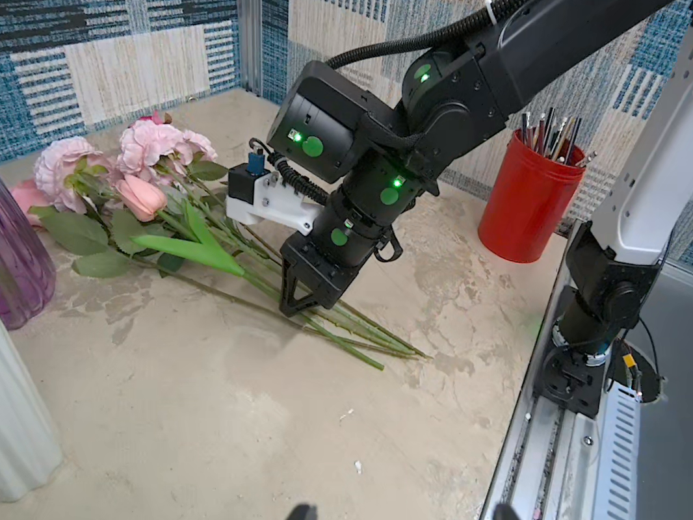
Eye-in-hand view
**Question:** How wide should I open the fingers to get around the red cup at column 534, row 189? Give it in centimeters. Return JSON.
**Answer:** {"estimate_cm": 10.4}

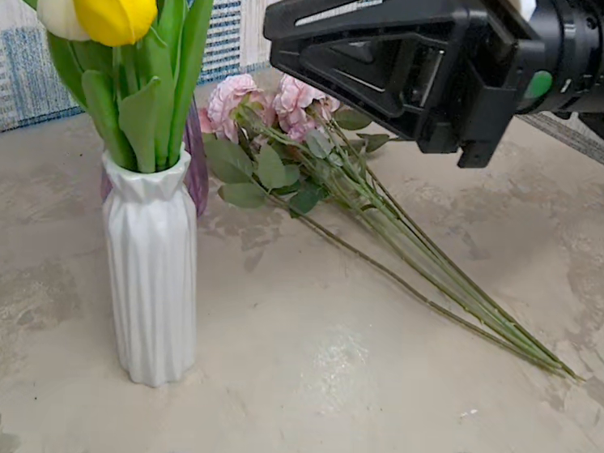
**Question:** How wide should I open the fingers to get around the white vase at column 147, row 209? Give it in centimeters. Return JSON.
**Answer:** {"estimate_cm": 5.4}

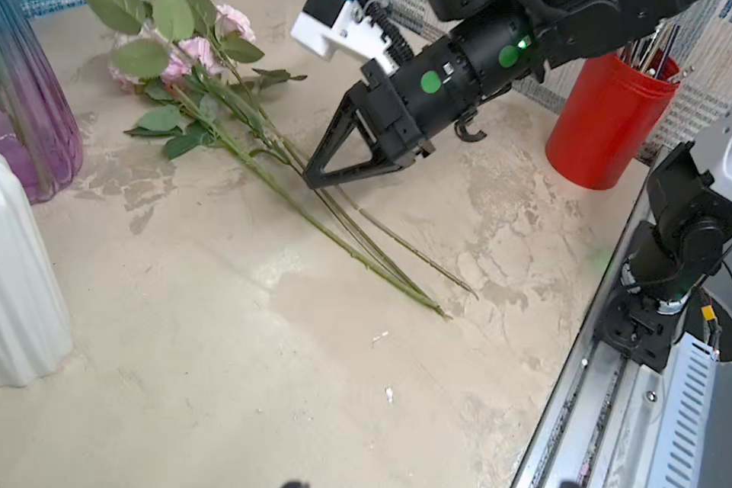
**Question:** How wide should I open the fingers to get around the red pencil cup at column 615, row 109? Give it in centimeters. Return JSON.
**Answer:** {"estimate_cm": 10.2}

